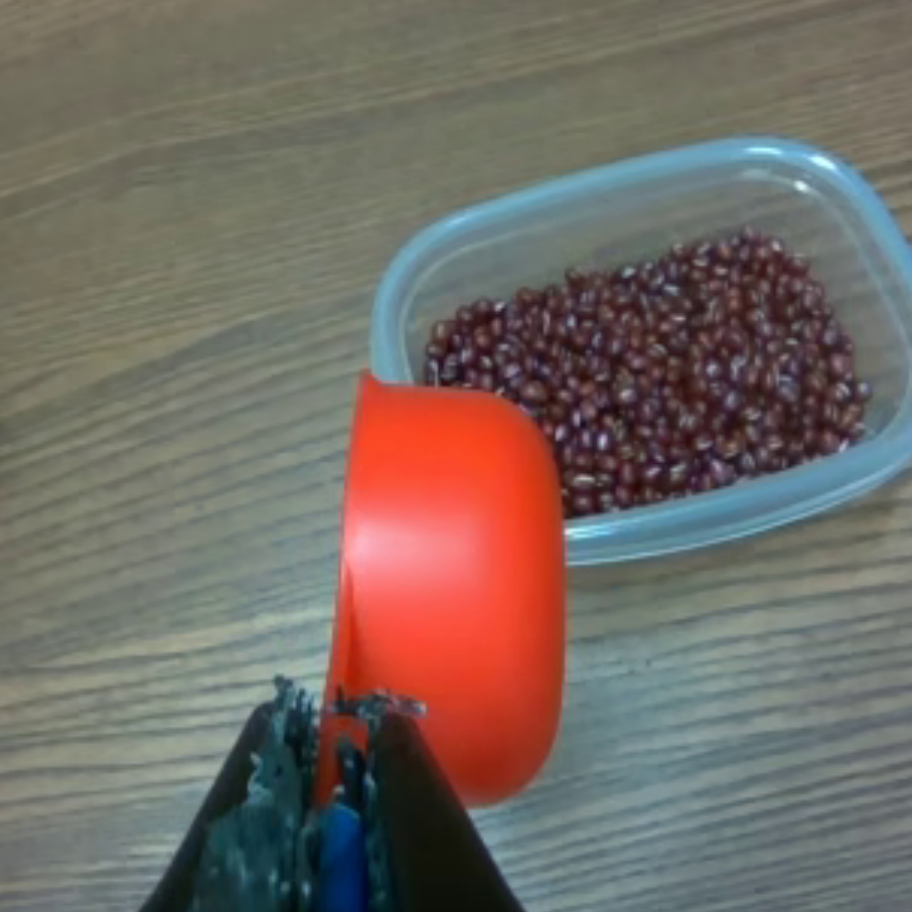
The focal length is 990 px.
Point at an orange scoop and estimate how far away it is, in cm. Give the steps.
Pixel: (451, 499)
Edge pixels: (342, 582), (562, 602)
Apparent size = √((562 - 342)² + (602 - 582)²) = 221 px
Physical size ≈ 2.8 cm
Depth = focal length × physical size / apparent size = 990 × 2.8 / 221 = 12.5 cm
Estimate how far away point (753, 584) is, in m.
0.32
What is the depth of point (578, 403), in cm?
30.9
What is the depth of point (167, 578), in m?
0.36
